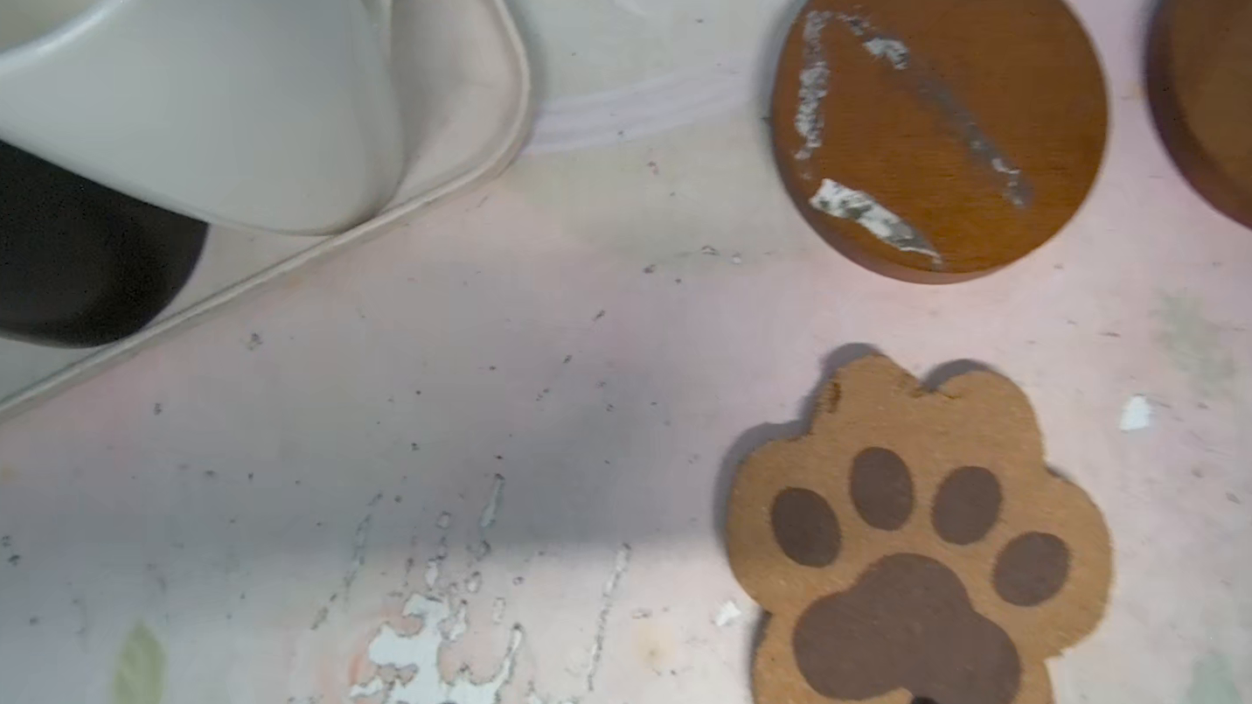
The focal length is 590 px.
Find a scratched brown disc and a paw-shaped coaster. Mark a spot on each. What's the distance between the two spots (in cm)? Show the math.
Scratched brown disc: at (937, 93), depth ~ 19.5 cm
Paw-shaped coaster: at (920, 555), depth ~ 18.1 cm
Gap across the image ~ 14.0 cm
Depth gap = 19.5 - 18.1 = 1.4 cm
Distance = sqrt(gap across the image**2 + depth gap**2) = sqrt(14.0**2 + 1.4**2) = 14.1 cm
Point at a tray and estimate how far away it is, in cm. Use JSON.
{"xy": [476, 74], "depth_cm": 20.1}
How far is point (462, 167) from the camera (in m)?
0.198
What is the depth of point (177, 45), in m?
0.110
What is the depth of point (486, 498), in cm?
18.7
